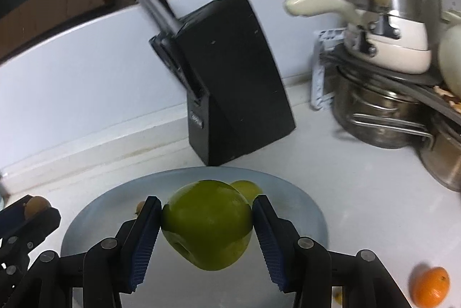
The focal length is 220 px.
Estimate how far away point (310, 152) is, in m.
0.328
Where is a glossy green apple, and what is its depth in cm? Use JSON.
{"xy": [207, 224], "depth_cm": 9.8}
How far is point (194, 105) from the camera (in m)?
0.319
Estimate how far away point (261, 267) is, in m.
0.193
